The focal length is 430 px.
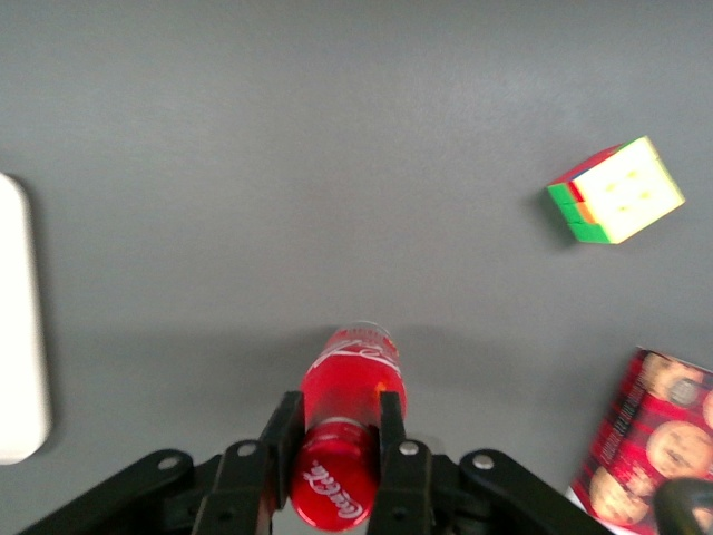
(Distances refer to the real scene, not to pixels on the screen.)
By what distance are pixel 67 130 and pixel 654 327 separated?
1.770 feet

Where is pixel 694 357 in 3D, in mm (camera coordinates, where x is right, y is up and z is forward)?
(291, -78, 372)

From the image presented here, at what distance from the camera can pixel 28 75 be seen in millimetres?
367

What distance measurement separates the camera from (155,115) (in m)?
0.37

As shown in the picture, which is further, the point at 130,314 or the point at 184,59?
the point at 130,314

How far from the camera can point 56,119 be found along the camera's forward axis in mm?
370

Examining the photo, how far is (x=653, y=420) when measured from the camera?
1.111ft

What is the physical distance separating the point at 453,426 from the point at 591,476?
0.12m

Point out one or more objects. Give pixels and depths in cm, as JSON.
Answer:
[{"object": "red cookie box", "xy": [641, 440], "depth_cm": 34.1}]

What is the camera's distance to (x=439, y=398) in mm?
384

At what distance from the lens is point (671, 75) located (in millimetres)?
348

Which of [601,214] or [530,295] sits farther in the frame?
[530,295]

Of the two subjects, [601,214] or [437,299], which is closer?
[601,214]

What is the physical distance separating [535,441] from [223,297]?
12.17 inches

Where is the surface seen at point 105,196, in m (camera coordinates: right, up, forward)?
(-0.226, 0.063, 0.376)

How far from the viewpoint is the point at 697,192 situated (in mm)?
357

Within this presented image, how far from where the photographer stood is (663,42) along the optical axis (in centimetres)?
34.5

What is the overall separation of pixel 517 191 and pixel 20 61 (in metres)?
0.44
